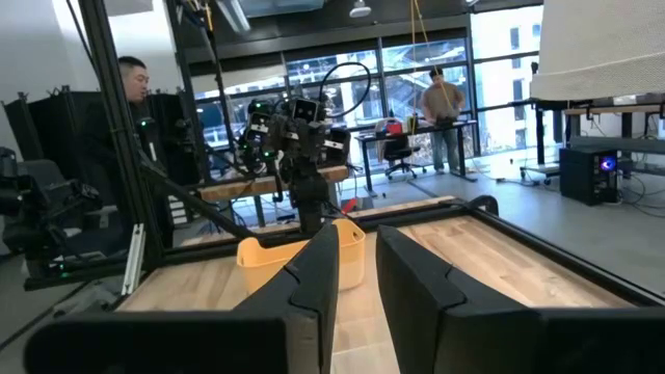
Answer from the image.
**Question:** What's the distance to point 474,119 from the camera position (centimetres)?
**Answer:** around 456 cm

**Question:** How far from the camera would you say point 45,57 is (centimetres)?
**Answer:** around 331 cm

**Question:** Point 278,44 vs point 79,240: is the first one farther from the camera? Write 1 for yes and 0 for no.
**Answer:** 1

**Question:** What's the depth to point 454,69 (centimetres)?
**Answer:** around 455 cm

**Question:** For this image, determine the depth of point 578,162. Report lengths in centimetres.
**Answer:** around 307 cm

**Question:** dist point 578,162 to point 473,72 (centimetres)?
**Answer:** around 203 cm

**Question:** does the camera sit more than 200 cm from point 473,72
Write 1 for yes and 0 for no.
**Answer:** 1

